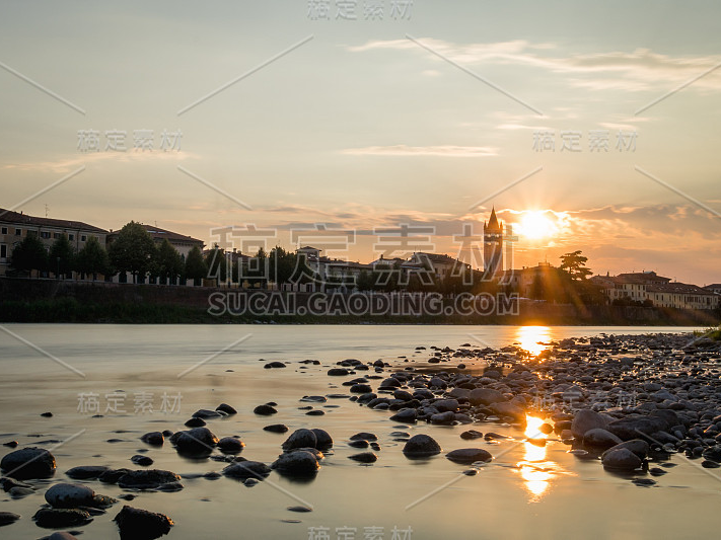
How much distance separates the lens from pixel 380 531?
22.8ft

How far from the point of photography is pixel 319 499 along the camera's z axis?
25.7 feet

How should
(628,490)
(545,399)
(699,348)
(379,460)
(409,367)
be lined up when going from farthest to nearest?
(699,348), (409,367), (545,399), (379,460), (628,490)

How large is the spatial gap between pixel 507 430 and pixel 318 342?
107 ft

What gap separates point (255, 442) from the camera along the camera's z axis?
10803 millimetres

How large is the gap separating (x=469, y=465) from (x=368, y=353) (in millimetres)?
25357

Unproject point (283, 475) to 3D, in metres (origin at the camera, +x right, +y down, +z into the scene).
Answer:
(-0.93, 2.48, 8.78)

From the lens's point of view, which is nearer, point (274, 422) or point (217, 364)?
point (274, 422)

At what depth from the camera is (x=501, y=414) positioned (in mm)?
13353

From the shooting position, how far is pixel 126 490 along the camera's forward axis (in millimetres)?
7842

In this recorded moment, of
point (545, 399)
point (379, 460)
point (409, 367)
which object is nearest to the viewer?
point (379, 460)

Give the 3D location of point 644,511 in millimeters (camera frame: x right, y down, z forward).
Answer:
(2932, 2493, 7545)

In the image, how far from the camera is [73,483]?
26.8 ft

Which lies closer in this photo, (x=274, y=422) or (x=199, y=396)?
(x=274, y=422)

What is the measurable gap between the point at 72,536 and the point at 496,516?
4.00 m

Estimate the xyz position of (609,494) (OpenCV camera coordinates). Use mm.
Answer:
(2767, 2498, 8103)

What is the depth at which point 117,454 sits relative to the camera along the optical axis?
32.1ft

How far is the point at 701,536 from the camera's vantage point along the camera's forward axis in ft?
22.4

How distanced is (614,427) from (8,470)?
8.16 meters

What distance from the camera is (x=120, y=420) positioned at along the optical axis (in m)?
12.9

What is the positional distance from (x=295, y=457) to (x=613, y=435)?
467 cm

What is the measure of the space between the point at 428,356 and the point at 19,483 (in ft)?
82.1

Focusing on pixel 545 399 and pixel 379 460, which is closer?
pixel 379 460
